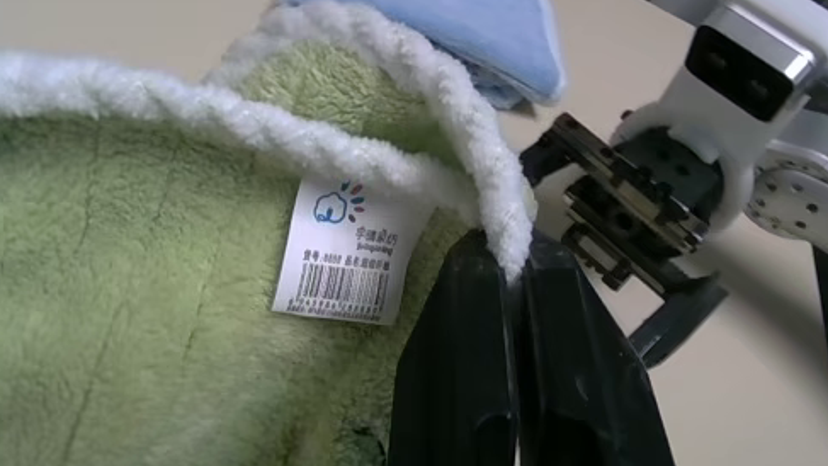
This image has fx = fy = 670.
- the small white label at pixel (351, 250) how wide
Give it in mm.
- 26 mm.
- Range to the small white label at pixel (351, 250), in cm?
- 14.2 cm.
